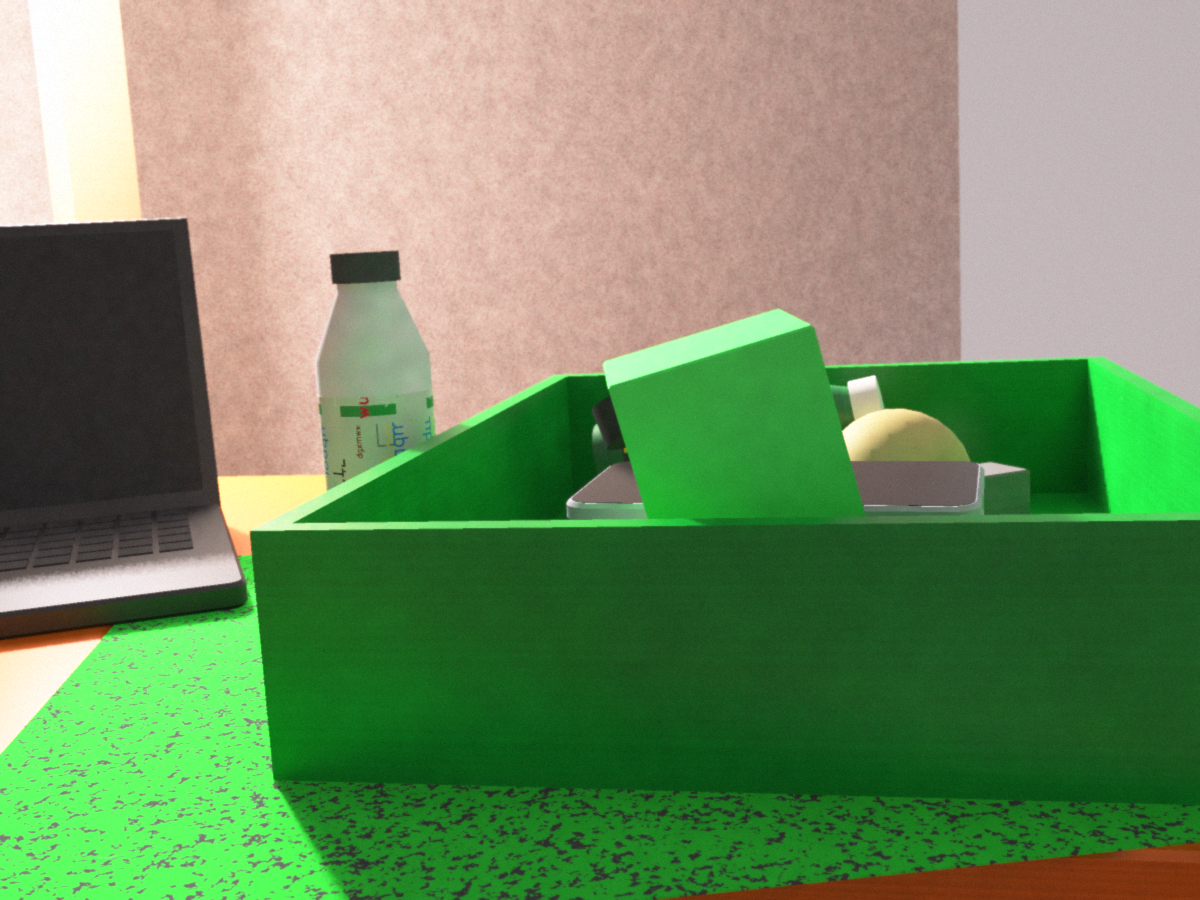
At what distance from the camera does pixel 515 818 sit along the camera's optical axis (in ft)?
1.165

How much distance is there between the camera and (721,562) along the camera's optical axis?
0.354 meters

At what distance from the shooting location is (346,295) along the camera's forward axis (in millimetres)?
572

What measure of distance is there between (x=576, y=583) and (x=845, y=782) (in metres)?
0.090

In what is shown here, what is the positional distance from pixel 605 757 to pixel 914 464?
7.53 inches

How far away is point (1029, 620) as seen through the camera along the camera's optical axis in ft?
1.120

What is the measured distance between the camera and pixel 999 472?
0.634 m

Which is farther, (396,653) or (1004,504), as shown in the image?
(1004,504)

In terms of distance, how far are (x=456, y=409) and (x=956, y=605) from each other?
387.1cm

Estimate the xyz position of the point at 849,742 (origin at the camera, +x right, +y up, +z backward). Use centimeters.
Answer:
(6.7, -7.8, -35.6)

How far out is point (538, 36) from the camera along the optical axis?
424.4 centimetres

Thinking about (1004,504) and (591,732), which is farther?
(1004,504)

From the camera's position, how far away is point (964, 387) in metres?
0.715

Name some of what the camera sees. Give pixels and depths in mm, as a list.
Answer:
- cube (735, 424): 386 mm

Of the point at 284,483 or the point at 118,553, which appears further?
the point at 284,483

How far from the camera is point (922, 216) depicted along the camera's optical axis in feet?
18.241

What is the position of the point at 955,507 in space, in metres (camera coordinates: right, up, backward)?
(0.117, -0.019, -0.436)

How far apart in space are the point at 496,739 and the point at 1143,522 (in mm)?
182
